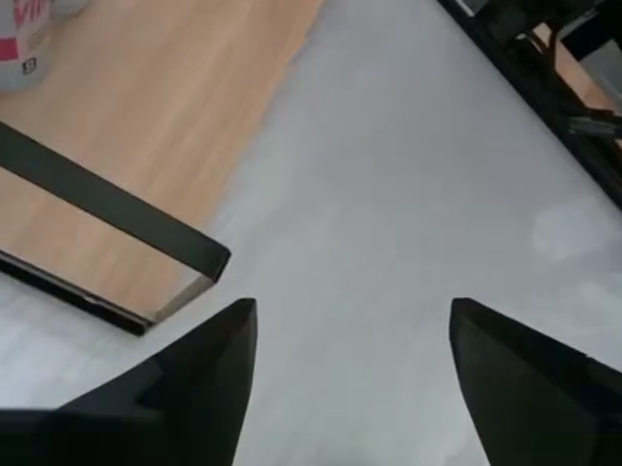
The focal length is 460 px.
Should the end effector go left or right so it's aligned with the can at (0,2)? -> left
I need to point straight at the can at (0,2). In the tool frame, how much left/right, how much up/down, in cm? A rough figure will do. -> 14 to the left / 8 up
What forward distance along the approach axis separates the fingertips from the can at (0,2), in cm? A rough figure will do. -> 12
